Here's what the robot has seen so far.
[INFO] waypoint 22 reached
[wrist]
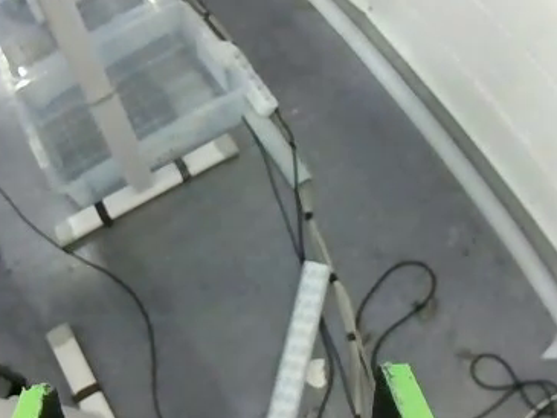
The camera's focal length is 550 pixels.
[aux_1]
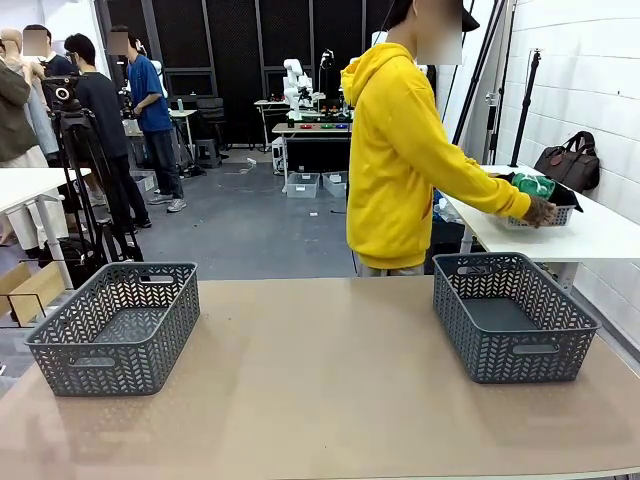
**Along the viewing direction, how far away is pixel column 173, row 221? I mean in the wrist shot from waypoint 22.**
Approximately 1.3 metres.

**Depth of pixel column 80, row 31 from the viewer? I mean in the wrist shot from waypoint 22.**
Approximately 0.8 metres.

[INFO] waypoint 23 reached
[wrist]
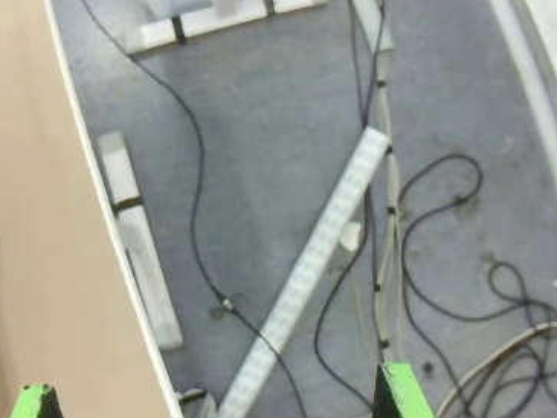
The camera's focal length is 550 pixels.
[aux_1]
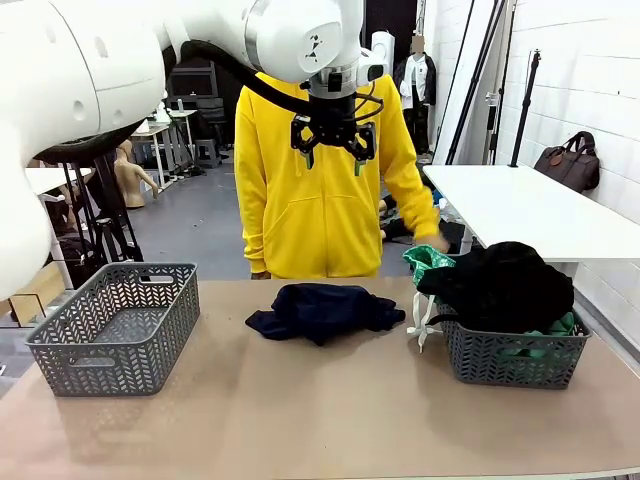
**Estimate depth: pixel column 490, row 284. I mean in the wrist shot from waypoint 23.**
Approximately 1.3 metres.

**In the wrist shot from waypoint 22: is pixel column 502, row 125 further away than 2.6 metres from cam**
Nope.

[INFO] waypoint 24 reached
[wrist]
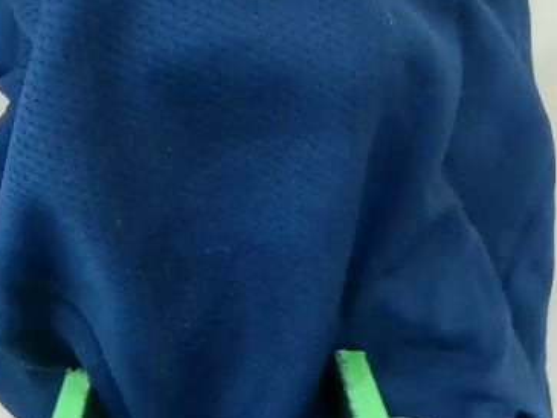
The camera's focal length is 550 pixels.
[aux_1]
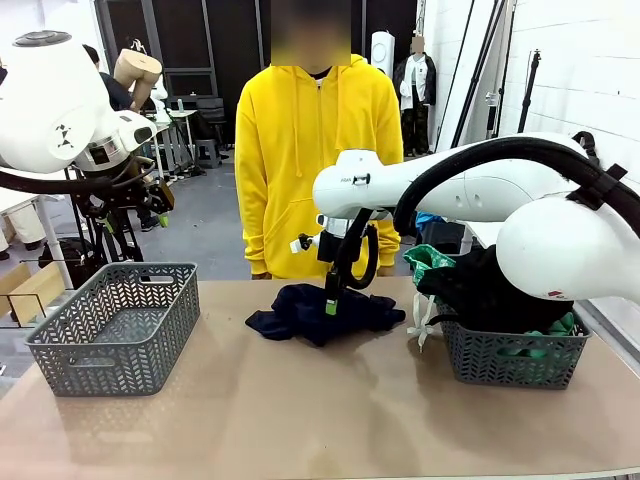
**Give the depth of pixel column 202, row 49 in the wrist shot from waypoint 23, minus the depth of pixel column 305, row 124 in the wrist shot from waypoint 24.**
1.2 metres.

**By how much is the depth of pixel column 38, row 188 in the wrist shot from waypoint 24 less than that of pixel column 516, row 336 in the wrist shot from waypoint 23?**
1.2 metres.

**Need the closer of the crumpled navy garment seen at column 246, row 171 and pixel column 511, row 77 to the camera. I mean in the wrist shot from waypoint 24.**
The crumpled navy garment seen at column 246, row 171.

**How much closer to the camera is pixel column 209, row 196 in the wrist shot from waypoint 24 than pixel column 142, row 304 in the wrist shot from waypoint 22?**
1.2 metres.

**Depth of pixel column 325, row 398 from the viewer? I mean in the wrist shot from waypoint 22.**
Approximately 1.2 metres.

